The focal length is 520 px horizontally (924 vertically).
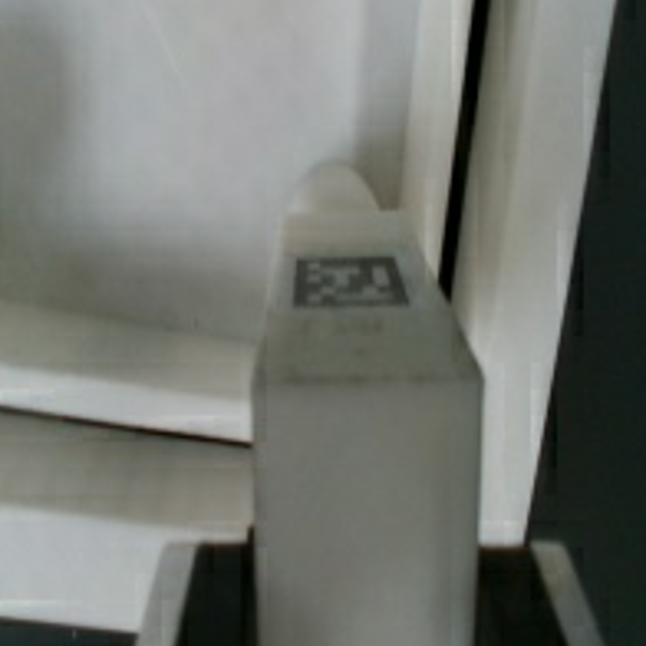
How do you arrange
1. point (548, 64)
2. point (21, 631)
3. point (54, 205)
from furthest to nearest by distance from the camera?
1. point (21, 631)
2. point (54, 205)
3. point (548, 64)

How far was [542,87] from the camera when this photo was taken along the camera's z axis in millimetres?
131

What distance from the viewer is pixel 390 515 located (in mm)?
69

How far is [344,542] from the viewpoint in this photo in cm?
6.9

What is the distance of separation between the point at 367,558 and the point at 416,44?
10.5 centimetres

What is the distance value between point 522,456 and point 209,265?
0.10 m

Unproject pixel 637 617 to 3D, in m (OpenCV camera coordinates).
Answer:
(0.121, 0.064, 0.201)

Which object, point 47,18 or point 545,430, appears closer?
point 47,18

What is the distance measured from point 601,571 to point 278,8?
0.16m

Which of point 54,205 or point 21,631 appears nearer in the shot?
point 54,205

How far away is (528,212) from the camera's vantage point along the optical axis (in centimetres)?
13.7

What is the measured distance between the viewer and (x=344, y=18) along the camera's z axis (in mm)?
147

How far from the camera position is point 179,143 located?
15.0cm

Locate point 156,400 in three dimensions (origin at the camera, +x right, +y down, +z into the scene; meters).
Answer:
(-0.046, 0.012, 0.144)

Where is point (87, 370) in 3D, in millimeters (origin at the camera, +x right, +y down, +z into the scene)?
(-65, 7, 144)

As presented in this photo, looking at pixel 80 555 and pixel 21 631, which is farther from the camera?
pixel 21 631

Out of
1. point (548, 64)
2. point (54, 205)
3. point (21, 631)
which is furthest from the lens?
point (21, 631)

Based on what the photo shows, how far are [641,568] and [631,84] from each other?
0.337 feet

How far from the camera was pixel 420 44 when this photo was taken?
15.0 cm

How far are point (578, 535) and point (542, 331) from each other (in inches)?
2.78

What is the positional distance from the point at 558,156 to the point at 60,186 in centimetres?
13.7

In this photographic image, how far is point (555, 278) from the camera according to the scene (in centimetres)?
14.1

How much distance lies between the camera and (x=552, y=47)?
0.13 metres
